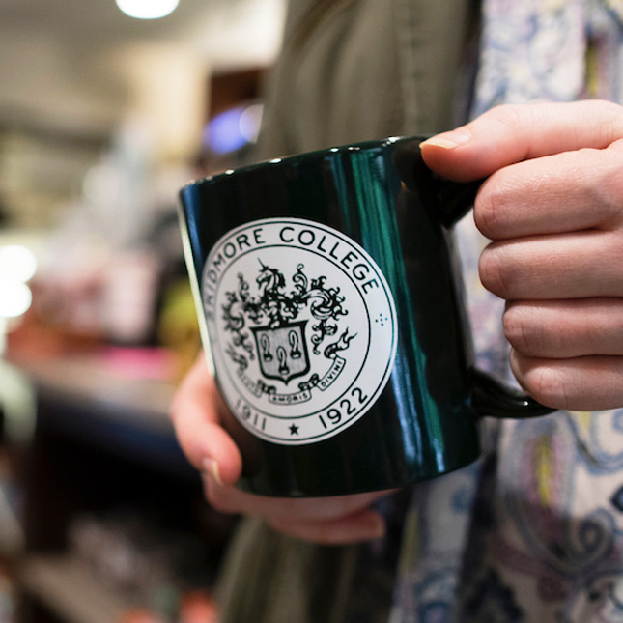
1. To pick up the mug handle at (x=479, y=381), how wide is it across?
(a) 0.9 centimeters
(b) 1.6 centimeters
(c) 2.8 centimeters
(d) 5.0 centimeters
(c) 2.8 centimeters
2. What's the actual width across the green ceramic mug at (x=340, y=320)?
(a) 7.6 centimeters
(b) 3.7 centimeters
(a) 7.6 centimeters
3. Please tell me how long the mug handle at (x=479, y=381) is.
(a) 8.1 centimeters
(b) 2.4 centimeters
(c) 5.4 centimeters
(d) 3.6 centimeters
(a) 8.1 centimeters
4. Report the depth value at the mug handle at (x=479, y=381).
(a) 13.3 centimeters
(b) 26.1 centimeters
(b) 26.1 centimeters
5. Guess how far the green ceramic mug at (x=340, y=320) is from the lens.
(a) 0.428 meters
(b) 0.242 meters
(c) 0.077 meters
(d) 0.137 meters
(b) 0.242 meters
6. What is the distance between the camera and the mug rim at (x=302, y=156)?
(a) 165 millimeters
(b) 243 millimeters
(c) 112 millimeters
(b) 243 millimeters
